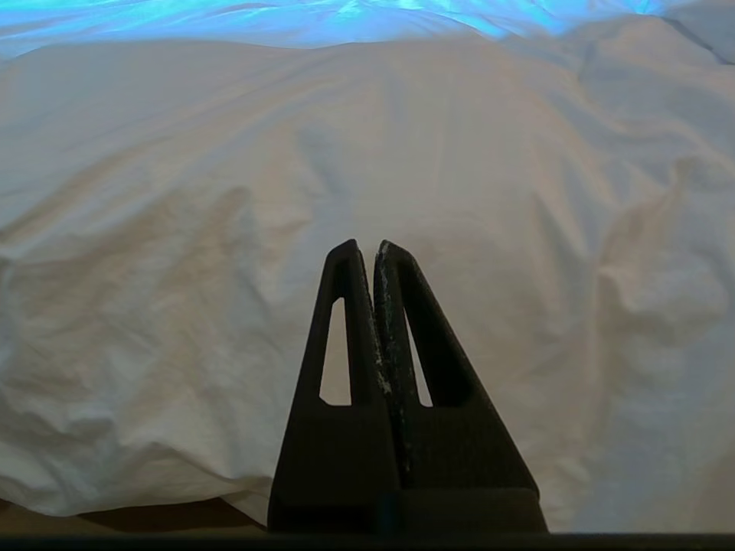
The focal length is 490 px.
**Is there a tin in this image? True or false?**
false

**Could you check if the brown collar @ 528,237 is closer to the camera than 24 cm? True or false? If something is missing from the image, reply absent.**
absent

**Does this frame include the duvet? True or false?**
true

